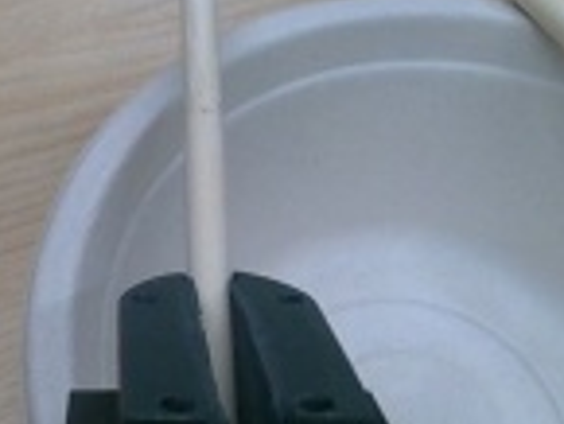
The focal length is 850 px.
**What is the true 3D distance from pixel (246, 149) to pixel (352, 336)?
[A] 3 centimeters
[B] 4 centimeters
[C] 1 centimeter
[D] 2 centimeters**
B

**Which is further into the scene, pixel (301, 118) or pixel (309, 363)?
[A] pixel (301, 118)
[B] pixel (309, 363)**
A

**Camera-to-pixel (83, 239) range?
[A] 4 centimeters
[B] 12 centimeters
[C] 7 centimeters**
B

**For this image, determine the depth of pixel (480, 297).
[A] 12 centimeters
[B] 37 centimeters
[C] 18 centimeters
[D] 25 centimeters**
C

**what is distance of pixel (246, 149) to the camera
[A] 3 centimeters
[B] 16 centimeters
[C] 7 centimeters**
B

**what depth is pixel (352, 336) at
[A] 28 centimeters
[B] 17 centimeters**
B

